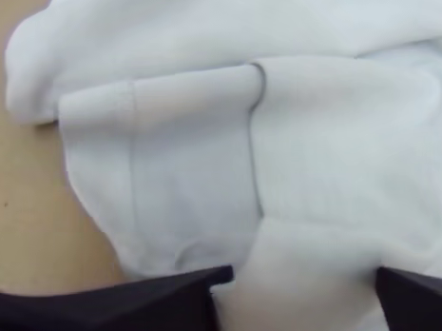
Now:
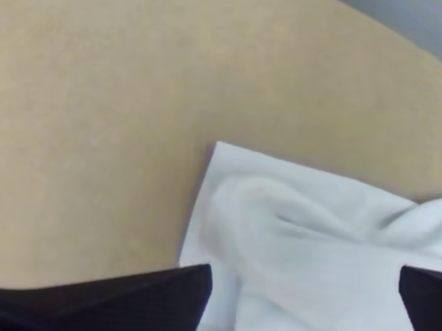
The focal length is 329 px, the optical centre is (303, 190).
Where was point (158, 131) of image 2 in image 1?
out of view
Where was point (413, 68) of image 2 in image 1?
out of view
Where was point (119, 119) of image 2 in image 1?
out of view
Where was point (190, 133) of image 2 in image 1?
out of view
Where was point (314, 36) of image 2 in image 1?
out of view
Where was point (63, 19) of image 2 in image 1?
out of view
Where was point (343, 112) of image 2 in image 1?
out of view
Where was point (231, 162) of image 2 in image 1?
out of view
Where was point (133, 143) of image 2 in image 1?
out of view
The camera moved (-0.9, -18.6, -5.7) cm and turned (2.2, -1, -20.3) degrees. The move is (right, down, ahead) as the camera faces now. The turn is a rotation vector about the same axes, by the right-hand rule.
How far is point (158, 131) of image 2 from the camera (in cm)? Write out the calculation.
In image 1: out of view, so can't triangulate
Depth by eye: about 16.7 cm
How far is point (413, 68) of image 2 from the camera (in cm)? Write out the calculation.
In image 1: out of view, so can't triangulate
Depth by eye: about 24.6 cm
